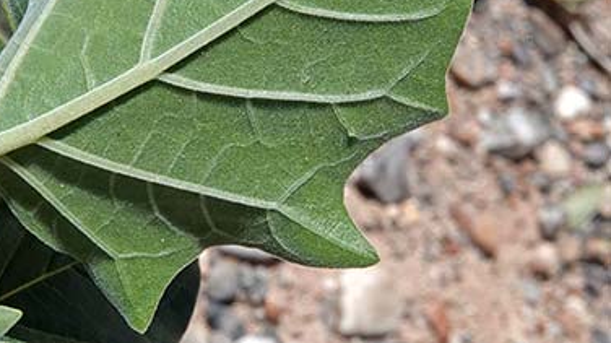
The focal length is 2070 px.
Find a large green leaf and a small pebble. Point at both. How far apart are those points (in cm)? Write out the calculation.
Large green leaf: at (246, 33), depth ~ 42.1 cm
Small pebble: at (368, 303), depth ~ 64.0 cm
Offset in the image plane ~ 9.0 cm
Depth offset = 64.0 - 42.1 = 21.9 cm
Total distance = sqrt(offset in the image plane**2 + depth offset**2) = sqrt(9.0**2 + 21.9**2) = 23.7 cm
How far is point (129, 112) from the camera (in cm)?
42.3
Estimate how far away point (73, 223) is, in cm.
43.1
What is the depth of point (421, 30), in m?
0.422
